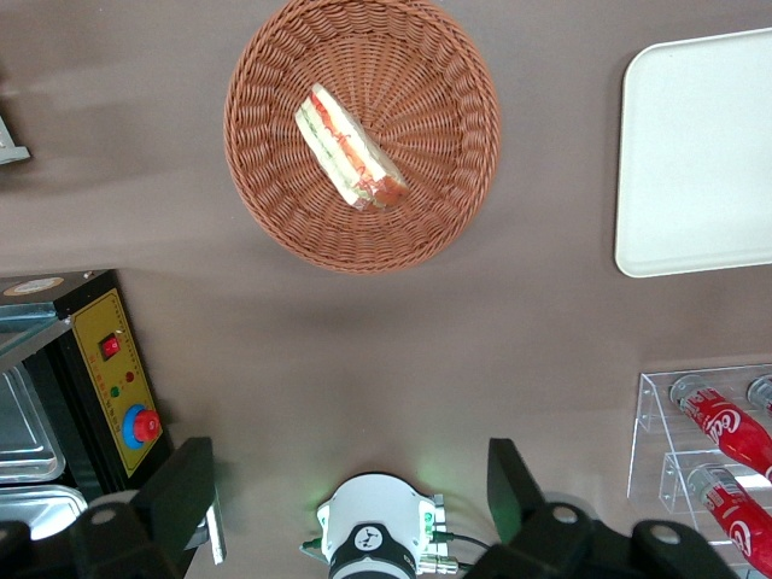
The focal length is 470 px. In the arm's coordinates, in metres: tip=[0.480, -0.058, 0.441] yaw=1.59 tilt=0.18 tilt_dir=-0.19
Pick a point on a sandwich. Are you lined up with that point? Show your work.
Sandwich: pixel (351, 146)
Where the gripper would land: (389, 218)
Error right in the picture ≈ -0.033 m
Error up in the picture ≈ 0.088 m
Picture right, in the arm's axes = (cos(yaw), sin(yaw)) = (cos(1.59), sin(1.59)) = (-0.019, 1.000)
Picture up, in the arm's axes = (-sin(yaw), cos(yaw)) = (-1.000, -0.019)
Move = error right · picture right + error up · picture up = -0.033 · (-0.019, 1.000) + 0.088 · (-1.000, -0.019) = (-0.087, -0.035) m
Target = tip + move = (0.480, -0.058) + (-0.087, -0.035) = (0.393, -0.093) m
Distance to move = √((-0.087)² + (-0.035)²) = 0.094 m
Lined up (within 0.02 m)? 0.094 ≥ 0.02, so no
